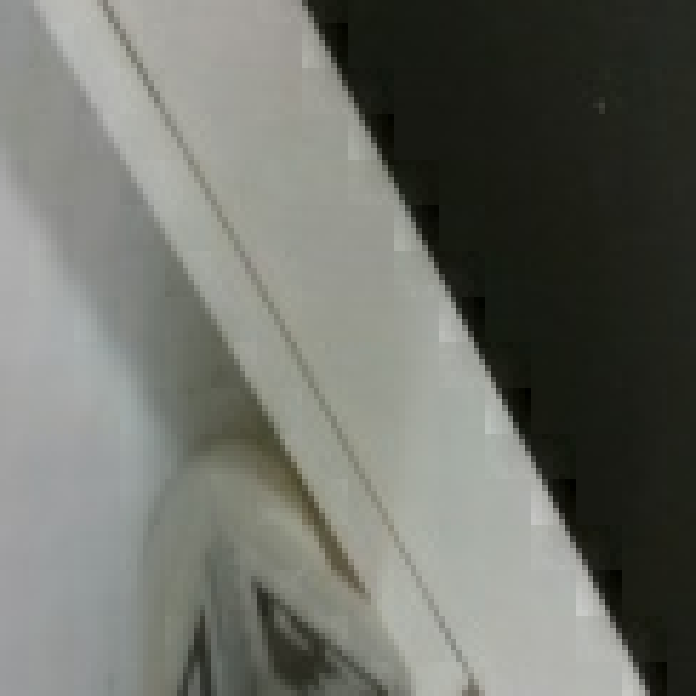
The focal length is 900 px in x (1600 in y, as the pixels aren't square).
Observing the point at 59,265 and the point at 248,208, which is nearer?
the point at 248,208

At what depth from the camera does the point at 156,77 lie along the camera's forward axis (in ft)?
0.417

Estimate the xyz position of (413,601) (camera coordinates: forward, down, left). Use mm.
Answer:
(143, 23, -10)

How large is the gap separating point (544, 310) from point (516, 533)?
38 mm

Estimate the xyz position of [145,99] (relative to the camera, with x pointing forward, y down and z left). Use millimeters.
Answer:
(127, -20, 28)

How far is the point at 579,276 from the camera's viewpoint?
0.576ft

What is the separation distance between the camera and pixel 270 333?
13.4 cm

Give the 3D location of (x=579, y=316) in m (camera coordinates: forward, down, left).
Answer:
(0.176, -0.003, -0.045)

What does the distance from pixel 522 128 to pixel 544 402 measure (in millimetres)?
30

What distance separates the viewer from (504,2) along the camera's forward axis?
168 mm

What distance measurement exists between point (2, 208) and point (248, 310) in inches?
1.85

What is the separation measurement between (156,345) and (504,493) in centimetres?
6.1

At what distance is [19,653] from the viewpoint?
156 millimetres

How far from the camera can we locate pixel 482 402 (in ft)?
0.465

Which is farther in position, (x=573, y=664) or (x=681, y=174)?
(x=681, y=174)

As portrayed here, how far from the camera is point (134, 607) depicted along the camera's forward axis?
15.9 cm

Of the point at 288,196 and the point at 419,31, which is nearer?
the point at 288,196

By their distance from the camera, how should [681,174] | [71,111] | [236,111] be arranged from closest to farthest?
[236,111] < [71,111] < [681,174]

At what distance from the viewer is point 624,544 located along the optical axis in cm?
18.3

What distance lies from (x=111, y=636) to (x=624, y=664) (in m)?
0.089

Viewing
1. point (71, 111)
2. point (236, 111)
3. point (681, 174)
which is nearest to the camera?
point (236, 111)

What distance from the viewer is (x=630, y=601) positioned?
0.604ft

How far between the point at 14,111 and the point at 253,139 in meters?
0.045
